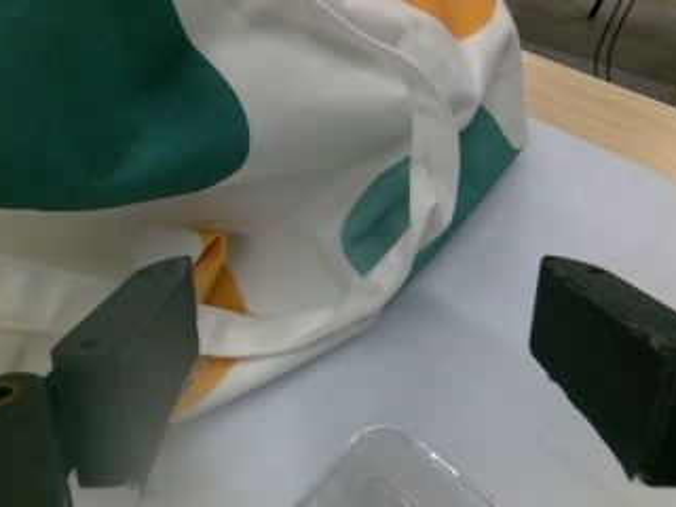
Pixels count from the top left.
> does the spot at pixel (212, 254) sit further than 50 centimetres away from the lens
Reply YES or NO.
NO
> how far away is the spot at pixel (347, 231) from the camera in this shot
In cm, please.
22.2
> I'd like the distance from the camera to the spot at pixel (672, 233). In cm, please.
26.7
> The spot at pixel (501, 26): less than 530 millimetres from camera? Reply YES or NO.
YES
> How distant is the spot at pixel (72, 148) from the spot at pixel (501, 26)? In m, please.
0.202
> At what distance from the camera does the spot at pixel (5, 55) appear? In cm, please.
12.2
